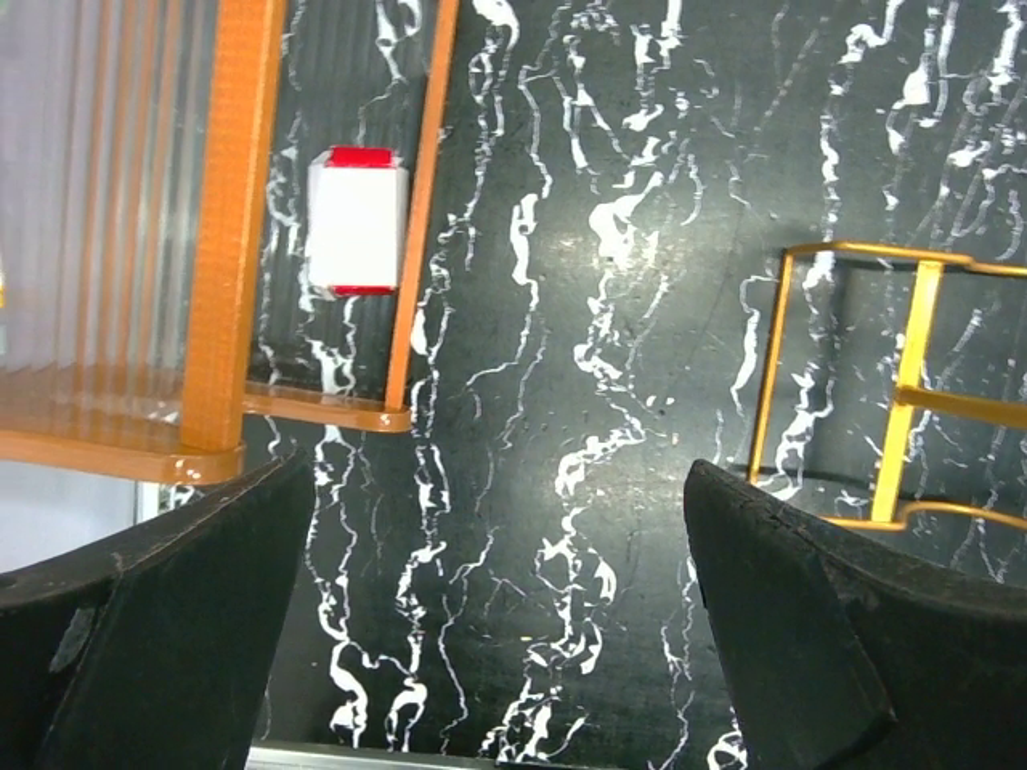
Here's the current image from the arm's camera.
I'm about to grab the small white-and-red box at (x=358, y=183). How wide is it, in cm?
5.4 cm.
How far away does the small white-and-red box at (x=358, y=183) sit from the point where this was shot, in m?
0.345 m.
